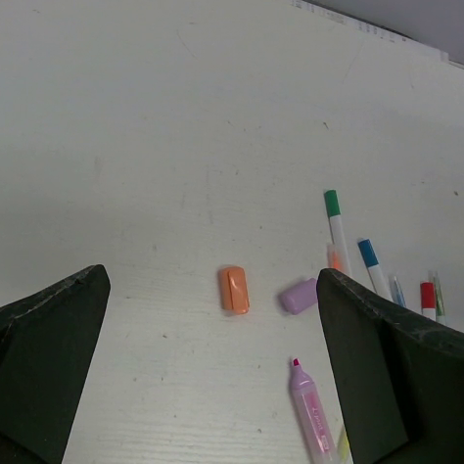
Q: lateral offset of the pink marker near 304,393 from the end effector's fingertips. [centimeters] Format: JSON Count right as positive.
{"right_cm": 8.1}
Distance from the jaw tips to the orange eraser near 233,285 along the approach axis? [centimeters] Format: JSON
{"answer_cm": 10.9}
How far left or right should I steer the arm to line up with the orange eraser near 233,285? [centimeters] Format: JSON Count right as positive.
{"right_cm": 1.3}
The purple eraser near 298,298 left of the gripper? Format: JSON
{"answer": false}
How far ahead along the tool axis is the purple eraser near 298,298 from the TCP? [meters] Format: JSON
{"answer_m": 0.108}
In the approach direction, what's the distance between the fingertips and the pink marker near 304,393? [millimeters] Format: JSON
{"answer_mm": 30}
